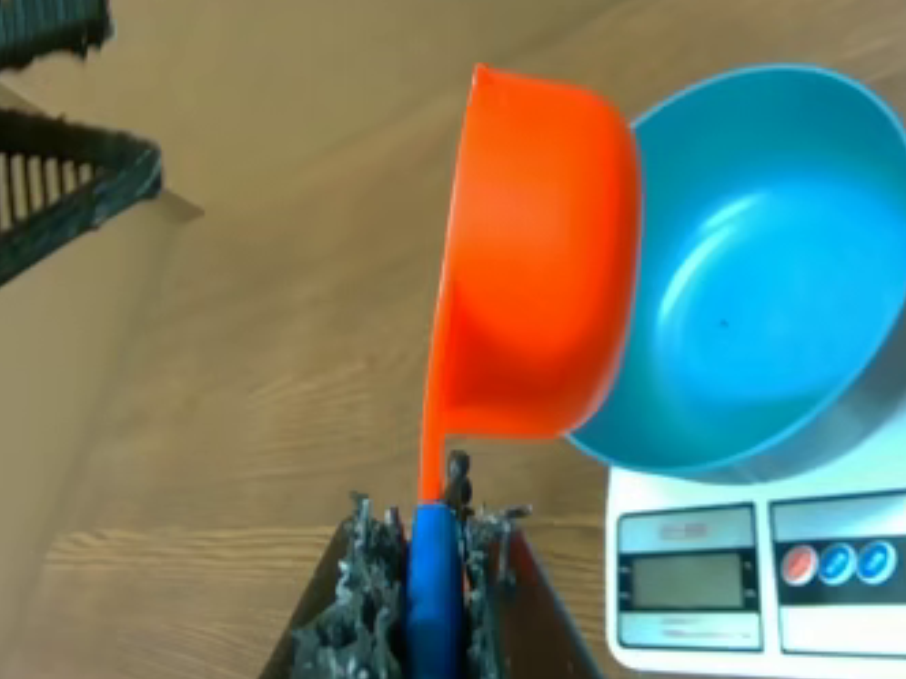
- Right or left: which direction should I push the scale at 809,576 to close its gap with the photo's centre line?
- left
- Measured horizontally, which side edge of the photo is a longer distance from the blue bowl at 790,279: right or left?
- left
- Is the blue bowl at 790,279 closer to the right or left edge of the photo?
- right
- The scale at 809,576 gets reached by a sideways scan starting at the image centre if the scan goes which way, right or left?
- right
